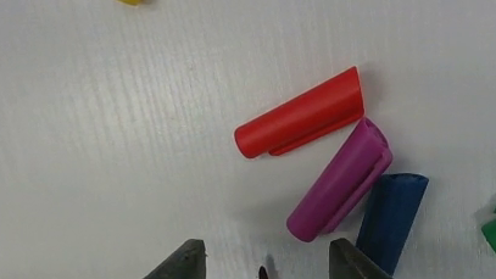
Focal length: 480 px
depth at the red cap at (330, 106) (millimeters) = 138
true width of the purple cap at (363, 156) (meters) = 0.013
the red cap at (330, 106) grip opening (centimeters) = 1.4
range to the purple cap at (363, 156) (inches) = 5.5
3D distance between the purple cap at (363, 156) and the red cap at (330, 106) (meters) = 0.017
